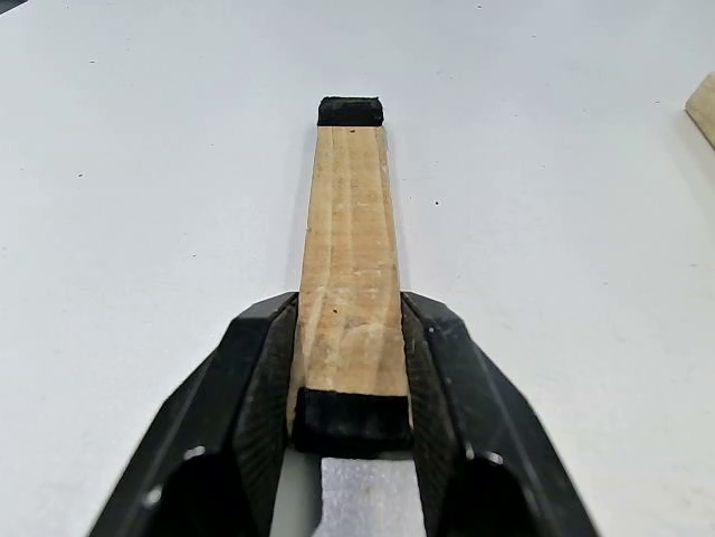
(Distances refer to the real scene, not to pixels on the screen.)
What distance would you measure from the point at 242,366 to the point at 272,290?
57 mm

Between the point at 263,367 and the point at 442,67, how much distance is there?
0.639 feet

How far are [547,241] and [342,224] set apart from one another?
0.254 ft

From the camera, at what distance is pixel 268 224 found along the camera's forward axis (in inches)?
5.16

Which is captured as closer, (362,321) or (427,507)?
(427,507)

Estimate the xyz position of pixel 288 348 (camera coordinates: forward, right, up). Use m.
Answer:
(0.086, -0.018, -0.016)

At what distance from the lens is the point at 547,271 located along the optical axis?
0.394ft

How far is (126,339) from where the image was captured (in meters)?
0.105

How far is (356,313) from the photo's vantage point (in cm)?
9.8

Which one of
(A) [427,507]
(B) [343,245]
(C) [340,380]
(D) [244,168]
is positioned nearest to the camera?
(A) [427,507]

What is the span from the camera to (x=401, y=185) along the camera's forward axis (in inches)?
5.63

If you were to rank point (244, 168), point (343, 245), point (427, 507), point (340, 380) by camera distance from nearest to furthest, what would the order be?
1. point (427, 507)
2. point (340, 380)
3. point (343, 245)
4. point (244, 168)

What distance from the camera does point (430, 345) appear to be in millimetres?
68

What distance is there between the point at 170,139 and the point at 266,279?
0.296 feet

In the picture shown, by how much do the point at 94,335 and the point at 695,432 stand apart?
178 millimetres

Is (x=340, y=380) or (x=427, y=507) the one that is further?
(x=340, y=380)

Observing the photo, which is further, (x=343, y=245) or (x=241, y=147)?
(x=241, y=147)

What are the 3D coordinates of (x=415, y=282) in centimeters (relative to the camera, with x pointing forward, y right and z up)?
(12.0, 2.1, 0.1)

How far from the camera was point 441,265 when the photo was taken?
0.404 ft

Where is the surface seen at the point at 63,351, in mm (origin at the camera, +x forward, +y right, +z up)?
(102, -89, -20)

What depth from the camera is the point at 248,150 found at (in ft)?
0.497

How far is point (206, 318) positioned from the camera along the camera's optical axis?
0.111m

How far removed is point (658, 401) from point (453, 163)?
4.34 inches
